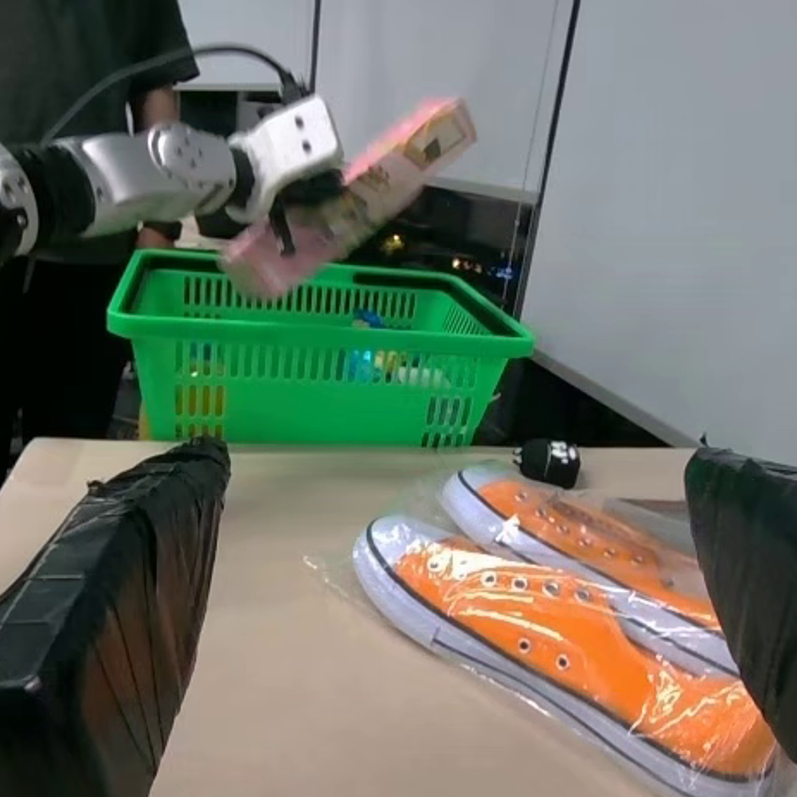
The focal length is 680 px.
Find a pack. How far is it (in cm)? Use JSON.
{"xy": [360, 188], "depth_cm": 48.2}
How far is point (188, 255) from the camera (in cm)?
76.9
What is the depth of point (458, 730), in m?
0.35
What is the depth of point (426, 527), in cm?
46.7
